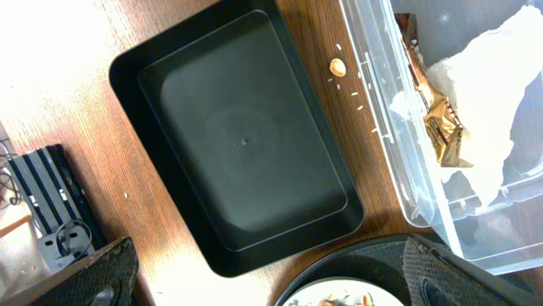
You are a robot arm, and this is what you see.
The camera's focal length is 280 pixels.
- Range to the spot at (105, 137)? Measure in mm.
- 335 mm
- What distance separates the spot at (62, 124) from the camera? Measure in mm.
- 335 mm
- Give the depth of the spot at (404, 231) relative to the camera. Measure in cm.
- 33.5 cm
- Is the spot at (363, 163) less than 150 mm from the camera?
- nope
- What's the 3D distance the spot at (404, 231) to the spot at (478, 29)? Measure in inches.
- 9.3 in
